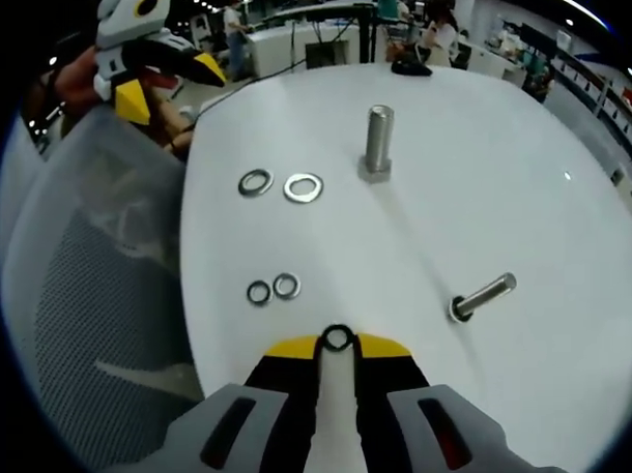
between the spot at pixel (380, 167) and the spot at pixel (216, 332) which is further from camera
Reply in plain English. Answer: My answer is the spot at pixel (380, 167).
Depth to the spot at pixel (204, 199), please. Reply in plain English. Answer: 20.3 cm.
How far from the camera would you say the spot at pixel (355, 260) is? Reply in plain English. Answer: I'd say 15.1 cm.
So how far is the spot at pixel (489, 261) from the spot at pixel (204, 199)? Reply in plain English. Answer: Close to 26.7 cm.
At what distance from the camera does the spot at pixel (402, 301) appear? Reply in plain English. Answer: Looks like 13.1 cm.
